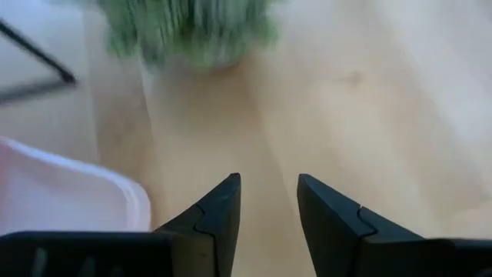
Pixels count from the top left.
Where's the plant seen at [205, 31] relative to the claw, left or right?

left

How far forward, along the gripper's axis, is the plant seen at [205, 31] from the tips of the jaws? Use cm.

6.9

